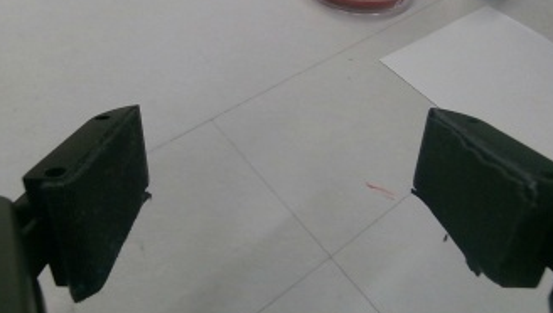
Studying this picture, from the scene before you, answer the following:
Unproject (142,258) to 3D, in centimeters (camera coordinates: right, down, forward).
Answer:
(-5.5, 4.2, 14.5)

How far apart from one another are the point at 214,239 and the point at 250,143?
5.3 centimetres

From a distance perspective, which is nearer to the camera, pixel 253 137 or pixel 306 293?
pixel 306 293

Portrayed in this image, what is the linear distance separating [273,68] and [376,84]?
60 mm

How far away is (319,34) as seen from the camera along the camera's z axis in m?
0.235

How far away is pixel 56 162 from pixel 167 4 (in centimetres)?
20.4

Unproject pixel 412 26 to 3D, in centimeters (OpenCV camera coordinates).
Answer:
(8.8, -8.6, 24.5)

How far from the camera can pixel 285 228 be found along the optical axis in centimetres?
15.7

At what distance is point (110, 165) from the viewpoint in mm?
85

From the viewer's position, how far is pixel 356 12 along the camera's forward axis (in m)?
0.249

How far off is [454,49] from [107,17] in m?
0.223

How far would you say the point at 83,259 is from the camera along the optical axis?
0.074 m

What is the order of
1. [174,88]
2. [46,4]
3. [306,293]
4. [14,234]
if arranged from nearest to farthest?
[14,234] < [306,293] < [174,88] < [46,4]

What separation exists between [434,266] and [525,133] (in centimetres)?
9.7

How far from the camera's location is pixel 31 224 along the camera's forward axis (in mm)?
70

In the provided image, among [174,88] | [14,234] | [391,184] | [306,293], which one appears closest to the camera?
[14,234]

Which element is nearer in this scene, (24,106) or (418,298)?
(418,298)

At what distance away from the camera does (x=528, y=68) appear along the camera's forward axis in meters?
0.226

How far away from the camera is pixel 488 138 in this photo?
0.085 m

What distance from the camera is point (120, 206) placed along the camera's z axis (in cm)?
9.0

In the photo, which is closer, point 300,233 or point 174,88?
point 300,233

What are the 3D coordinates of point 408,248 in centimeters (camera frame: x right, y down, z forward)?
(5.5, 3.9, 15.5)
